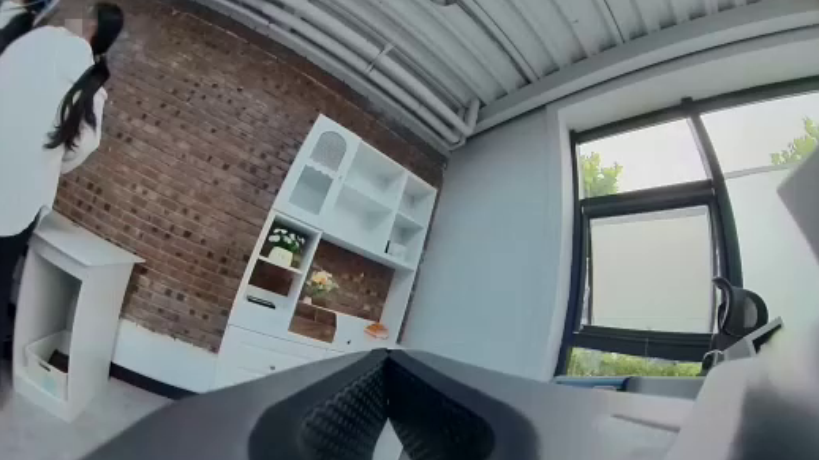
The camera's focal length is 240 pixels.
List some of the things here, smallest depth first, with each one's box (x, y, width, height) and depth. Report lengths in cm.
- potted plant: [267, 228, 38, 39]; 122.4 cm
- potted plant: [304, 269, 34, 35]; 129.2 cm

